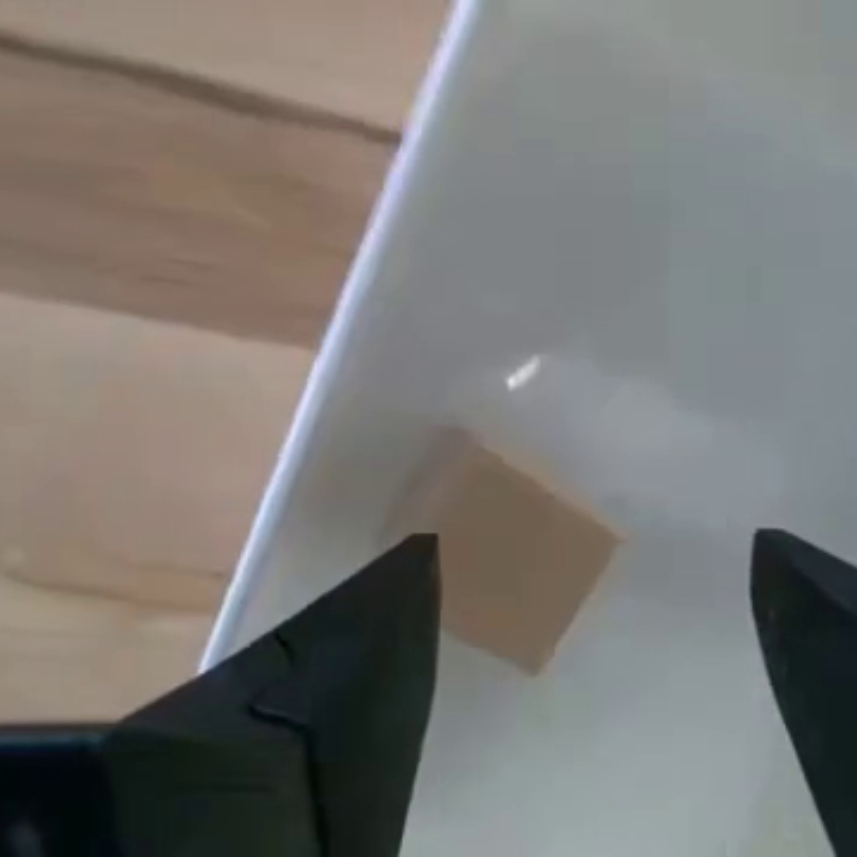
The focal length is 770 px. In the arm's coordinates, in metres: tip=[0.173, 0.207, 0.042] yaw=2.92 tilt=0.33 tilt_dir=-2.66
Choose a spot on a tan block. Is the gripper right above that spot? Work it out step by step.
Tan block: pixel (524, 546)
Spot straight below the gripper: (518, 483)
Error right in the image ≈ 0.001 m
Error up in the image ≈ -0.013 m
Image right, in the arm's axes = (cos(yaw), sin(yaw)) = (cos(2.92), sin(2.92)) = (-0.976, 0.220)
Image up, in the arm's axes = (-sin(yaw), cos(yaw)) = (-0.220, -0.976)
Move = error right * image right + error up * image up = 0.001 * (-0.976, 0.220) + (-0.013) * (-0.220, -0.976) = (0.002, 0.013) m
Target = tip + move = (0.173, 0.207) + (0.002, 0.013) = (0.175, 0.220) m
Length of the move = sqrt(0.002^2 + 0.013^2) = 0.013 m
Lined up (within 0.02 m)? 0.013 < 0.02, so yes
